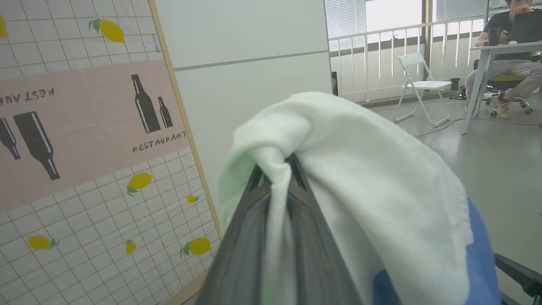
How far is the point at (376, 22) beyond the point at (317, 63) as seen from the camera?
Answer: about 163.0 cm
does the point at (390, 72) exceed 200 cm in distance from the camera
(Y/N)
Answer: Y
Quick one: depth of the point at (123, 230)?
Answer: about 67.6 cm
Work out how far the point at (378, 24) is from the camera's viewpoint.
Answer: about 283.8 cm
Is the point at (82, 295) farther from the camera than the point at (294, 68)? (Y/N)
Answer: N
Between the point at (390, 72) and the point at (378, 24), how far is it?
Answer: about 67.5 cm
